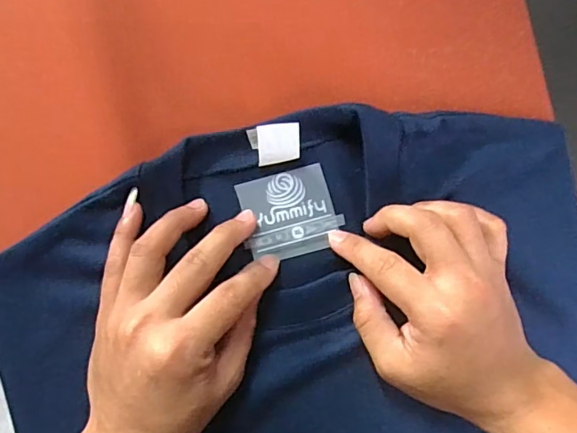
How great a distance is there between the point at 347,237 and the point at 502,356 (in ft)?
0.362

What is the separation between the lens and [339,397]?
321mm

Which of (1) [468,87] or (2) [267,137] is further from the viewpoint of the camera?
(1) [468,87]

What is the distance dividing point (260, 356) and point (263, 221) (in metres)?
0.086

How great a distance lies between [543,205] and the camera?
0.335m

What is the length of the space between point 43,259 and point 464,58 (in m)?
0.311

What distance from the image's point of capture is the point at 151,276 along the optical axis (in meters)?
0.281

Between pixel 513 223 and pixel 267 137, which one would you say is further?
pixel 513 223

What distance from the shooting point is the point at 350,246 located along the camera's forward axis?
0.300 meters

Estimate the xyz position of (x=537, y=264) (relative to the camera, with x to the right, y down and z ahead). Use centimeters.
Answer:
(16.9, 3.2, 33.2)

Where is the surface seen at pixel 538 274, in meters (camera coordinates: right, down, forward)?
(0.169, 0.039, 0.332)

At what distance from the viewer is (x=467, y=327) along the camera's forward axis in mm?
266

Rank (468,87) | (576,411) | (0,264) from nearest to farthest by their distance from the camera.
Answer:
(576,411), (0,264), (468,87)

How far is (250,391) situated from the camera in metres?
0.311

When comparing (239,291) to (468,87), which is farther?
(468,87)

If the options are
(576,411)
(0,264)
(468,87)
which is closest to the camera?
(576,411)

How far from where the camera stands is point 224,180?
0.314m

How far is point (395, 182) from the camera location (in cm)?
32.7

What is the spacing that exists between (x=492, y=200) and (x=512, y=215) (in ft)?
0.058

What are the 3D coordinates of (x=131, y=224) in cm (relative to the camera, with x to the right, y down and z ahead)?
(-9.5, 0.5, 29.9)

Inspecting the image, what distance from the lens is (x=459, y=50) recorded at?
34.2 cm

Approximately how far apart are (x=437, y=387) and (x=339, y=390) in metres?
0.066
